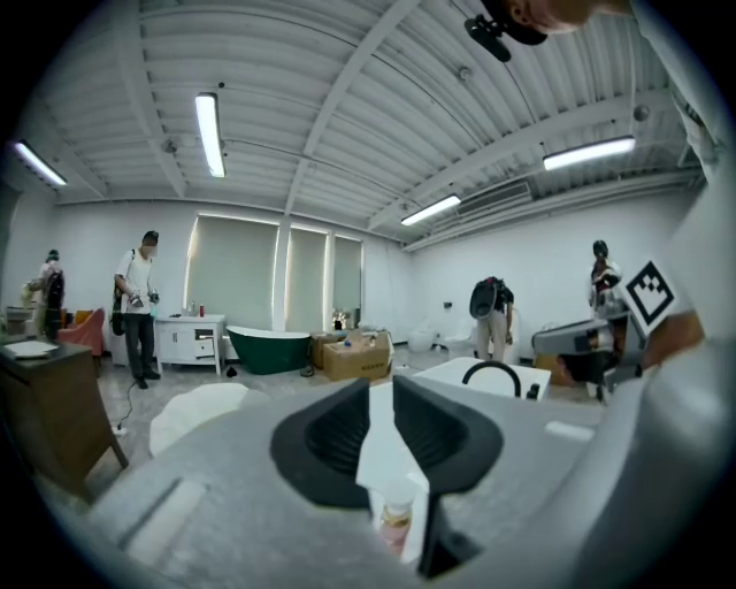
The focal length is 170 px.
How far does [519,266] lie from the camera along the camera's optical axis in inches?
105.12

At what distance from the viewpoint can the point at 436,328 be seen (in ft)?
13.793

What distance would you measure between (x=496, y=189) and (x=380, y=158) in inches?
77.38

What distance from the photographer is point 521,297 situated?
2.618 meters

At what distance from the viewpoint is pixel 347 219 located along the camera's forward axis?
11.957 ft

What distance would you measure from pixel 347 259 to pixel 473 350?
3.184 m

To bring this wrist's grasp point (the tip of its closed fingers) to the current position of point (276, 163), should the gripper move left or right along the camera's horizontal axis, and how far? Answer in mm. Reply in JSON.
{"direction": "left", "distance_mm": 1387}

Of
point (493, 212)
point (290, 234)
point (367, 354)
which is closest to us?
point (367, 354)

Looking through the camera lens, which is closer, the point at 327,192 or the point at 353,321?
the point at 327,192

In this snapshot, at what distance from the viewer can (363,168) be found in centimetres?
223.2

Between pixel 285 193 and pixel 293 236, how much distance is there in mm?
847

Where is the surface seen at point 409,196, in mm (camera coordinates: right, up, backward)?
(638, 1643, -2749)

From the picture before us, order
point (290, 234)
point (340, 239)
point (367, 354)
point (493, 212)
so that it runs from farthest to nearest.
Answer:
point (340, 239)
point (290, 234)
point (493, 212)
point (367, 354)

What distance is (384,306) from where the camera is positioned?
4.336 metres

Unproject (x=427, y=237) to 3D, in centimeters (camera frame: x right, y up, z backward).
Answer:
(132.5, 130.7, -404.1)

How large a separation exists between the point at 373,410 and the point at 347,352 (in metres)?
1.325

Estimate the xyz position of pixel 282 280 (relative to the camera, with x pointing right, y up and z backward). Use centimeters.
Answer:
(-169.7, 20.0, -301.7)

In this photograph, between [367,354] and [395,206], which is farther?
[395,206]

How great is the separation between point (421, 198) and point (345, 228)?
1909 mm

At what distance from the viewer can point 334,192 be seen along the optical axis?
110.92 inches

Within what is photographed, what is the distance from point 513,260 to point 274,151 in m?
4.183

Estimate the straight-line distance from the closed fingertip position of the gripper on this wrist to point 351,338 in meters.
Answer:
2.482

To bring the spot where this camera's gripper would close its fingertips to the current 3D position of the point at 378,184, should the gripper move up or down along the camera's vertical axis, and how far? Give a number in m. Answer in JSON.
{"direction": "up", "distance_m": 1.661}

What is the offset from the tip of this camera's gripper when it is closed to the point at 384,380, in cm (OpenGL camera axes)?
(15.5, -121.1, -216.9)

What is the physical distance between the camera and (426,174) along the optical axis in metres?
2.315

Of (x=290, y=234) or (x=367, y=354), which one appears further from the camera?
(x=290, y=234)

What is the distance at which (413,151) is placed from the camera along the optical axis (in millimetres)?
1871
